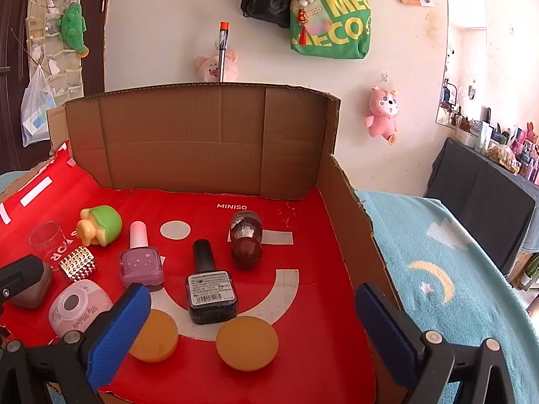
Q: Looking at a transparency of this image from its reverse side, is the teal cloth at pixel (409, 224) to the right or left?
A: left
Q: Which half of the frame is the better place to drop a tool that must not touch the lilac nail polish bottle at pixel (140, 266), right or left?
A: right
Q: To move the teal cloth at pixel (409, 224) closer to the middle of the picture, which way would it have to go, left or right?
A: left
